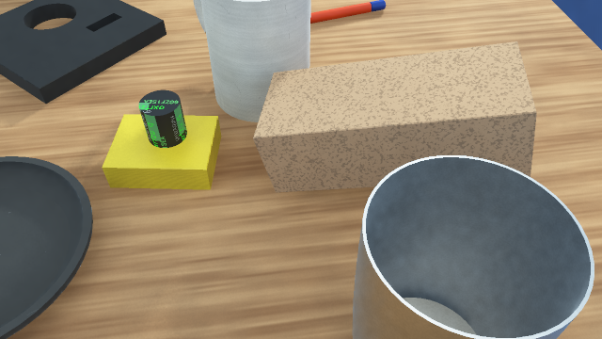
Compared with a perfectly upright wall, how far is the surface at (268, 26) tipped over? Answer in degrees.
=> Roughly 0°.
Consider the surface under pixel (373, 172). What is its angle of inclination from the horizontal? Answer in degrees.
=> Roughly 90°.
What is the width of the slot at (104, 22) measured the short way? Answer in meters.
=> Roughly 0.011 m.
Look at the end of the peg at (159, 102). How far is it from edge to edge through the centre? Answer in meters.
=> Roughly 0.024 m.
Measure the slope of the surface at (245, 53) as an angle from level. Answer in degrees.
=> Roughly 90°.
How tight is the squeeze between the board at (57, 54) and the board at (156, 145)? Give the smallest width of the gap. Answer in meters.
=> Roughly 0.075 m.
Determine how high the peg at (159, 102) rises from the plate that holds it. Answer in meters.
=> Roughly 0.026 m.
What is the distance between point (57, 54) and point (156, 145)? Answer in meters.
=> Roughly 0.146 m.
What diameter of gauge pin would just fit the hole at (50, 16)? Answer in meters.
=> Roughly 0.043 m.
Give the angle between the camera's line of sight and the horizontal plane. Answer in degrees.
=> Roughly 47°.
